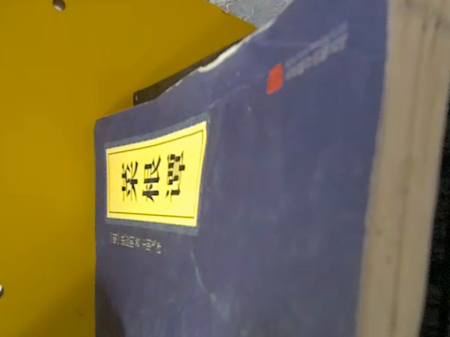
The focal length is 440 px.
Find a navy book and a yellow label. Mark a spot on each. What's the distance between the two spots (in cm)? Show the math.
Navy book: pixel (268, 178), depth ≈ 8.8 cm
Yellow label: pixel (154, 169), depth ≈ 15.0 cm
Gap across the image ≈ 3.5 cm
Depth gap = 15.0 - 8.8 = 6.2 cm
Total distance = sqrt(gap across the image^2 + depth gap^2) = sqrt(3.5^2 + 6.2^2) = 7.1 cm
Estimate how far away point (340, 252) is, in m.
0.067
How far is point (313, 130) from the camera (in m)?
0.075
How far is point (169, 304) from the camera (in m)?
0.135
